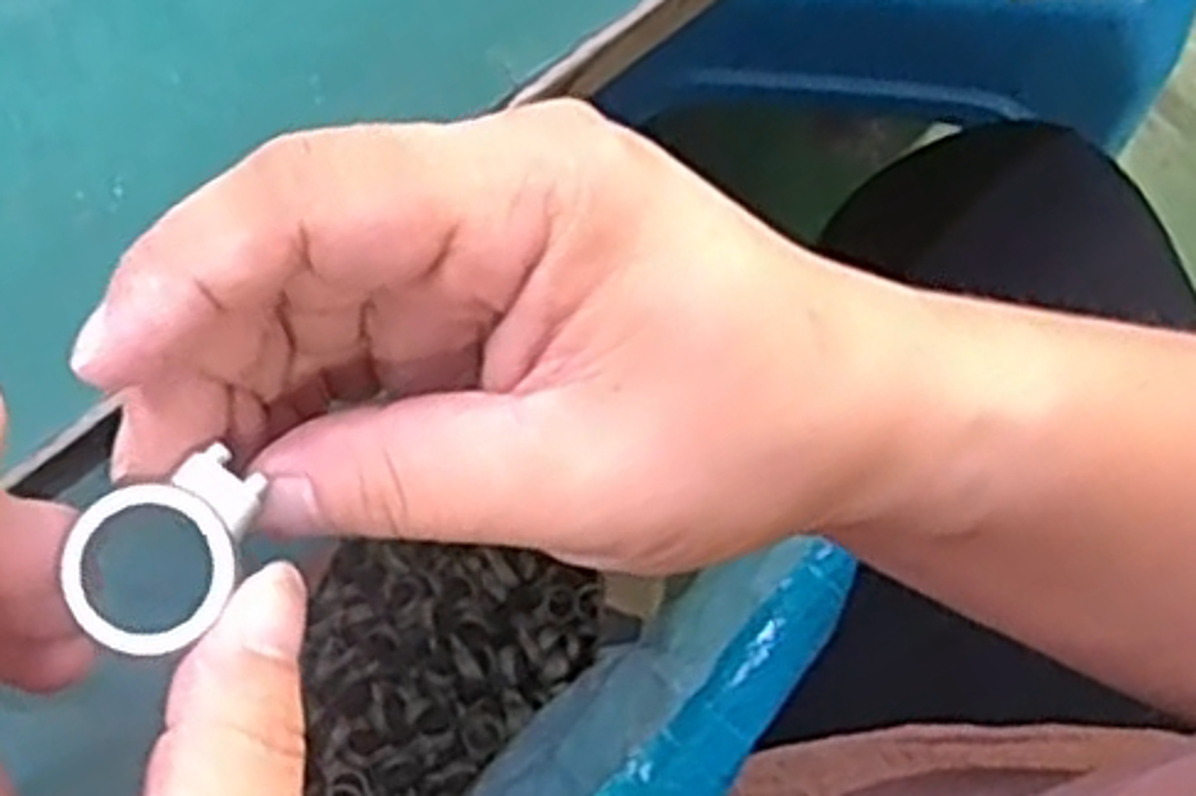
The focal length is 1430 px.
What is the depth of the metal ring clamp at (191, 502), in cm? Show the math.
Opposite edges: (181, 462), (180, 655)
Actual size ~ 2.8 cm
Size in the image = sqrt((181 - 180)**2 + (655 - 462)**2) = 193 px
Depth = focal length * actual size / size in the image = 1430 * 2.8 / 193 = 20.7 cm
